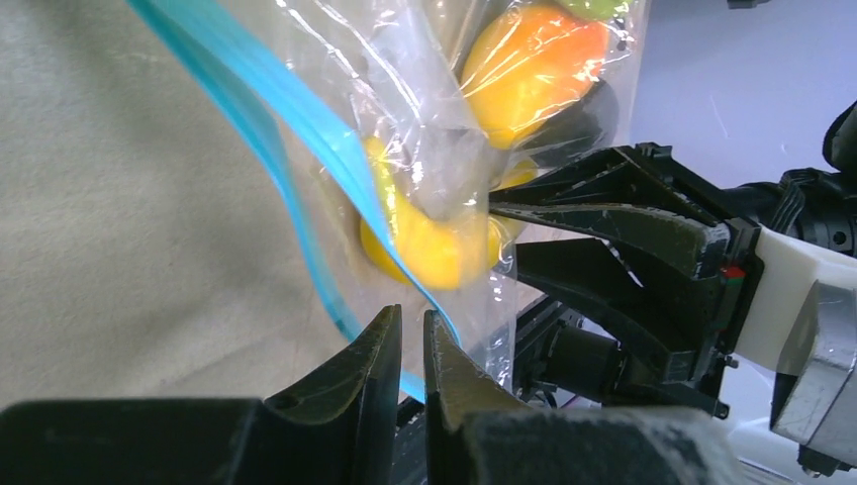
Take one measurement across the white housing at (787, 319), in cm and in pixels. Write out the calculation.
True size ≈ 5.0 cm
Endpoints: (771, 369), (813, 244)
Size in pixels = √((813 - 771)² + (369 - 244)²) = 132 px
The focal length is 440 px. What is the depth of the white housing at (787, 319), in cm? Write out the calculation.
Depth = focal length × true size / size in pixels = 440 × 5.0 / 132 = 16.7 cm
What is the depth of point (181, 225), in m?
0.135
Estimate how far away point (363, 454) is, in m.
0.073
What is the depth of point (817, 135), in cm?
51.3
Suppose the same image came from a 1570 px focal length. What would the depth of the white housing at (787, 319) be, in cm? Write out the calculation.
Depth = focal length × true size / size in pixels = 1570 × 5.0 / 132 = 59.5 cm
